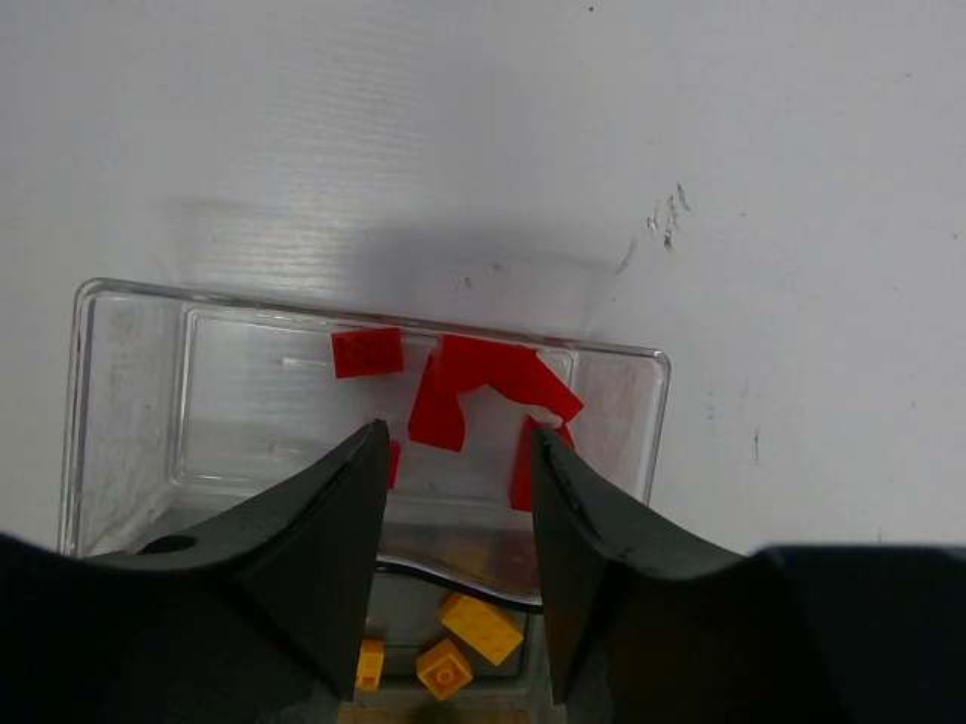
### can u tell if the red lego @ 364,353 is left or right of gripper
left

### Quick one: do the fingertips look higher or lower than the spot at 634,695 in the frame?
higher

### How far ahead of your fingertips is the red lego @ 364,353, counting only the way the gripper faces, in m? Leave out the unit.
0.054

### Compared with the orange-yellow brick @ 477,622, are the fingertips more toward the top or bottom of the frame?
top

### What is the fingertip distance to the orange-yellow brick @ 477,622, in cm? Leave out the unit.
12.0

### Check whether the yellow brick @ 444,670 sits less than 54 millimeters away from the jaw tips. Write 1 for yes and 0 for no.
0

